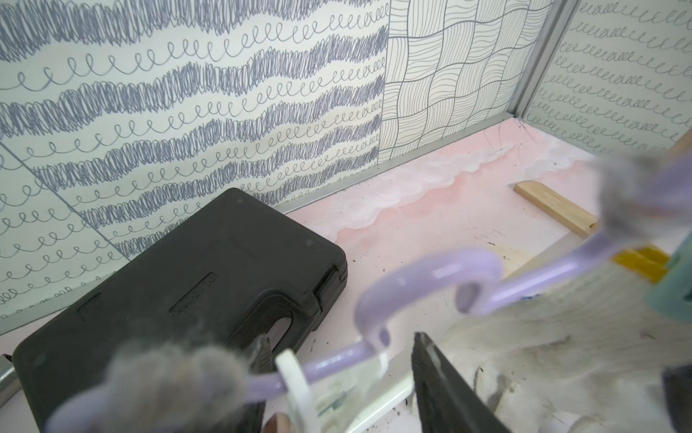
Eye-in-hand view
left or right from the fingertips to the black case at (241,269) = left
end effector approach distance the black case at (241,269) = 0.12 m
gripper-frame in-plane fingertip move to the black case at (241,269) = 0.10 m left, 0.07 m down
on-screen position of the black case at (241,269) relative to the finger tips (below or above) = above
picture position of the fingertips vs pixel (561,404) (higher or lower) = higher
